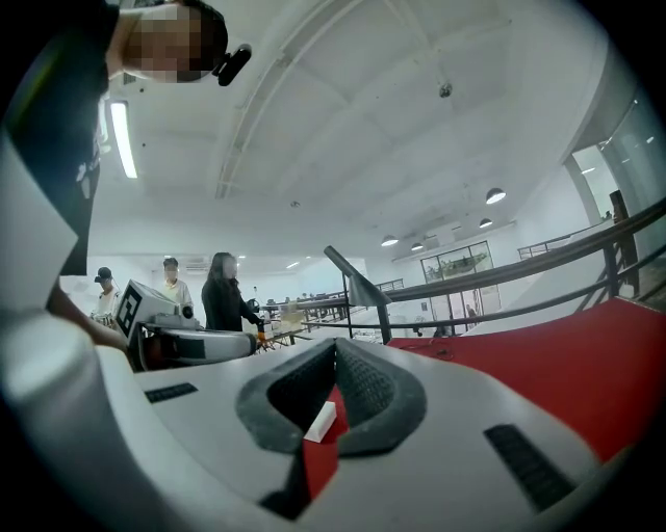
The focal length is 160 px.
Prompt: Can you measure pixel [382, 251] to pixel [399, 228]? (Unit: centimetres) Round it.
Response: 110

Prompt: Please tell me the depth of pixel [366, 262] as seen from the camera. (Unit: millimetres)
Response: 5754

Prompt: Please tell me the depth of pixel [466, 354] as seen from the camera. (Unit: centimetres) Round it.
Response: 43

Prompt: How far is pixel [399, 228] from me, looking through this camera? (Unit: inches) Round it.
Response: 215

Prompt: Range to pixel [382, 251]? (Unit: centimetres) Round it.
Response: 592

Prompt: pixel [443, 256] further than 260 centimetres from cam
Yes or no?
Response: Yes

